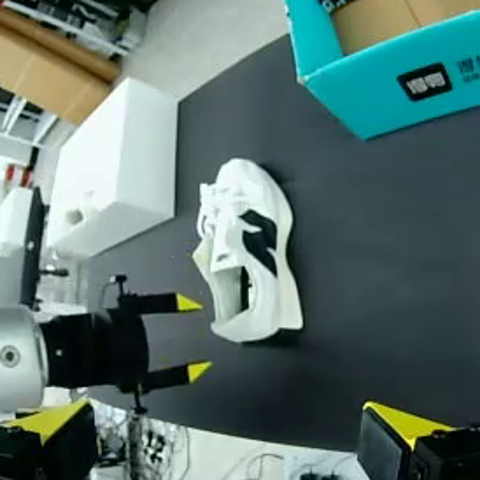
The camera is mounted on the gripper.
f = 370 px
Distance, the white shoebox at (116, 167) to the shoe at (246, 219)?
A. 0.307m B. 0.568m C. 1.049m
A

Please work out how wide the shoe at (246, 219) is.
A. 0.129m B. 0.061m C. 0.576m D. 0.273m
A

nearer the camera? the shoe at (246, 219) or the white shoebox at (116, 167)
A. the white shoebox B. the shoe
B

